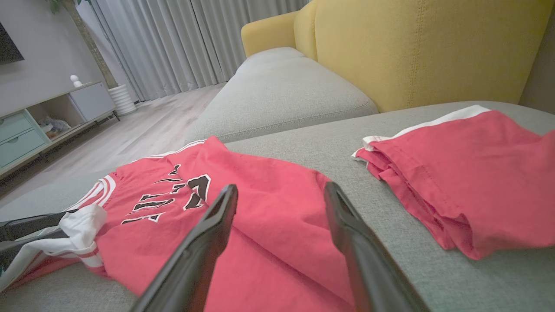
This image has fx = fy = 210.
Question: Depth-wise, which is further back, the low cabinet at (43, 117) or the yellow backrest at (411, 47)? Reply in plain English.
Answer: Of the low cabinet at (43, 117) and the yellow backrest at (411, 47), the more distant from the viewpoint is the low cabinet.

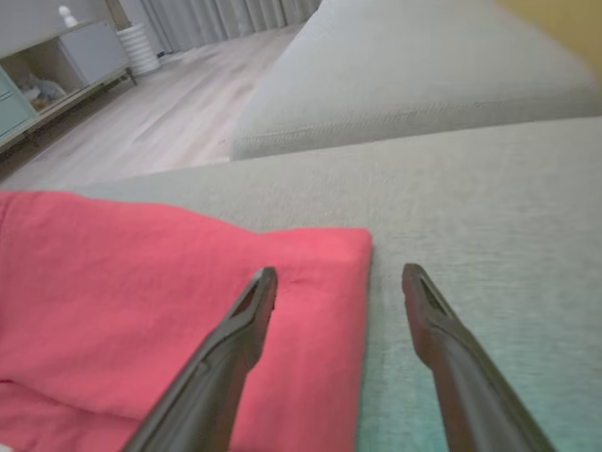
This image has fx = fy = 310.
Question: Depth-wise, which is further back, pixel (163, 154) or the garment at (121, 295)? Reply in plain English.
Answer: Of pixel (163, 154) and the garment at (121, 295), the more distant from the viewpoint is pixel (163, 154).

